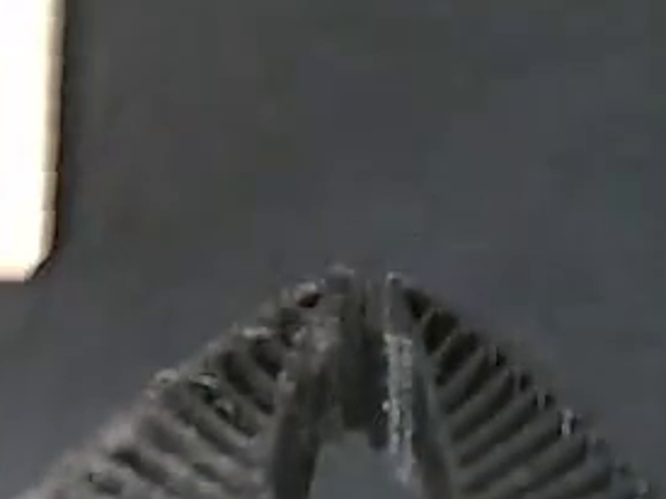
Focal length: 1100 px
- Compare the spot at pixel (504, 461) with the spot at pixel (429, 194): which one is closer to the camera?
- the spot at pixel (504, 461)
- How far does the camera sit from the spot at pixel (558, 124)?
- roughly 9.2 inches
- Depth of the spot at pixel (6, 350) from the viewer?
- roughly 9.4 inches
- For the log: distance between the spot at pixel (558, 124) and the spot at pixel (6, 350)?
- roughly 4.9 inches
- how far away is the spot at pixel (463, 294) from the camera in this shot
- roughly 9.4 inches
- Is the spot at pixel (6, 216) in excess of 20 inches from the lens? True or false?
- false
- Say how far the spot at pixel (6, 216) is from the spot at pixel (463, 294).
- roughly 3.8 inches
